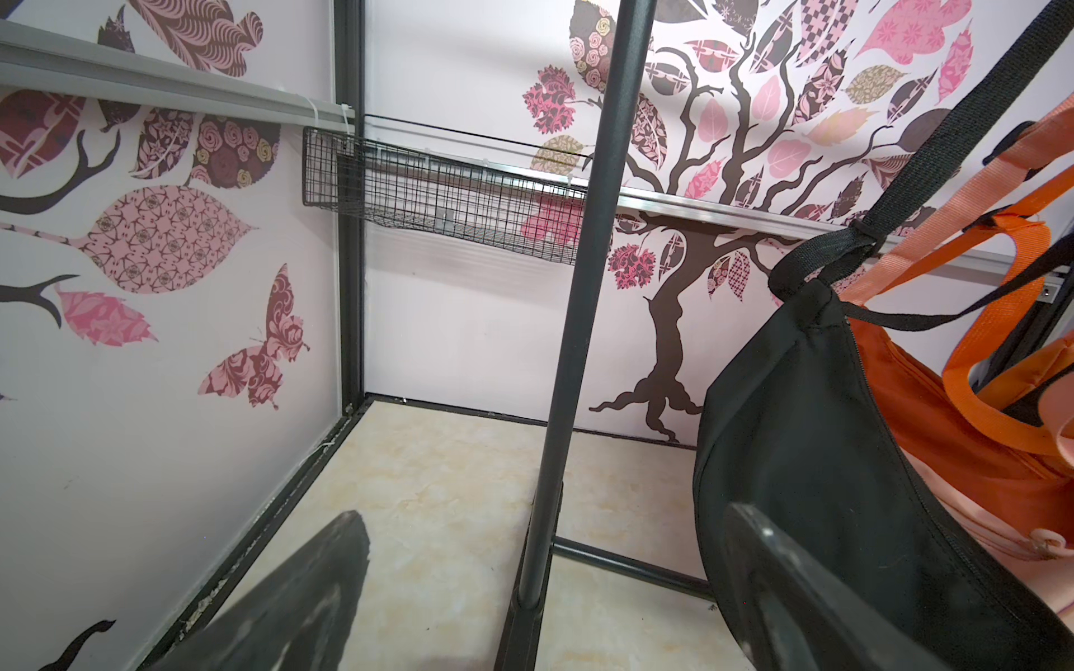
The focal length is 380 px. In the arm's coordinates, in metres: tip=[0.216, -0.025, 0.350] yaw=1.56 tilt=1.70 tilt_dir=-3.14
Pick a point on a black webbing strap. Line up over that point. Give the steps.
Black webbing strap: at (837, 250)
Where the gripper would land: below the image
Error right in the image ≈ 0.220 m
Error up in the image ≈ 0.214 m
Image right, in the arm's axes = (cos(yaw), sin(yaw)) = (cos(1.56), sin(1.56)) = (0.011, 1.000)
Image up, in the arm's axes = (-sin(yaw), cos(yaw)) = (-1.000, 0.011)
Move = error right * image right + error up * image up = 0.220 * (0.011, 1.000) + 0.214 * (-1.000, 0.011) = (-0.212, 0.222) m
Goal = tip + move = (0.216, -0.025) + (-0.212, 0.222) = (0.004, 0.197) m
Distance to move = sqrt((-0.212)^2 + 0.222^2) = 0.307 m
Lined up already (within 0.02 m)? 0.307 >= 0.02, so no
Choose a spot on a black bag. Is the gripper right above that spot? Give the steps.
Black bag: at (800, 453)
Where the gripper would land: below the image
Error right in the image ≈ 0.213 m
Error up in the image ≈ 0.167 m
Image right, in the arm's axes = (cos(yaw), sin(yaw)) = (cos(1.56), sin(1.56)) = (0.011, 1.000)
Image up, in the arm's axes = (-sin(yaw), cos(yaw)) = (-1.000, 0.011)
Move = error right * image right + error up * image up = 0.213 * (0.011, 1.000) + 0.167 * (-1.000, 0.011) = (-0.165, 0.215) m
Goal = tip + move = (0.216, -0.025) + (-0.165, 0.215) = (0.051, 0.190) m
Distance to move = sqrt((-0.165)^2 + 0.215^2) = 0.271 m
Lined up (within 0.02 m)? 0.271 >= 0.02, so no
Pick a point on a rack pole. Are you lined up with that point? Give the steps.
Rack pole: at (590, 247)
Where the gripper would land: below the image
Error right in the image ≈ 0.029 m
Error up in the image ≈ 0.189 m
Image right, in the arm's axes = (cos(yaw), sin(yaw)) = (cos(1.56), sin(1.56)) = (0.011, 1.000)
Image up, in the arm's axes = (-sin(yaw), cos(yaw)) = (-1.000, 0.011)
Move = error right * image right + error up * image up = 0.029 * (0.011, 1.000) + 0.189 * (-1.000, 0.011) = (-0.189, 0.031) m
Goal = tip + move = (0.216, -0.025) + (-0.189, 0.031) = (0.027, 0.006) m
Distance to move = sqrt((-0.189)^2 + 0.031^2) = 0.192 m
Lined up (within 0.02 m)? 0.192 >= 0.02, so no
